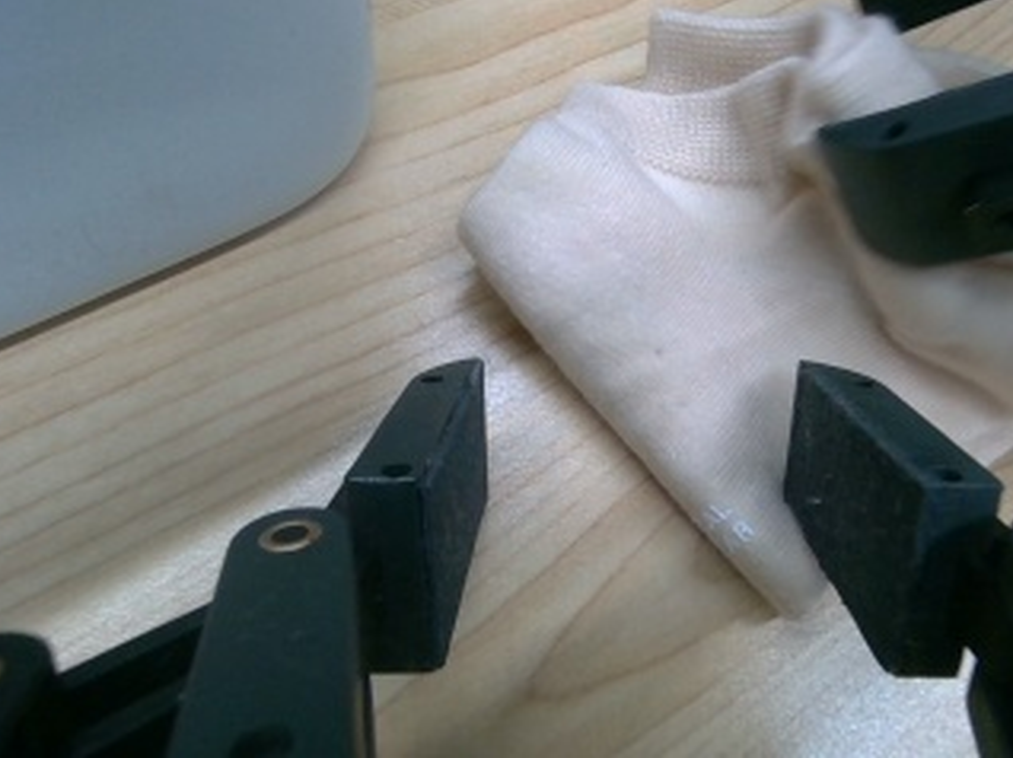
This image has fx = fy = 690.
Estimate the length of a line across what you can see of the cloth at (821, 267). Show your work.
Actual size ≈ 8.7 cm
Edge pixels: (647, 74), (992, 458)
Apparent size = √((992 − 647)² + (458 − 74)²) = 516 px
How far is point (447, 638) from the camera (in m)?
0.073
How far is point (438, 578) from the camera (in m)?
0.070
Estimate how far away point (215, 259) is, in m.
0.118
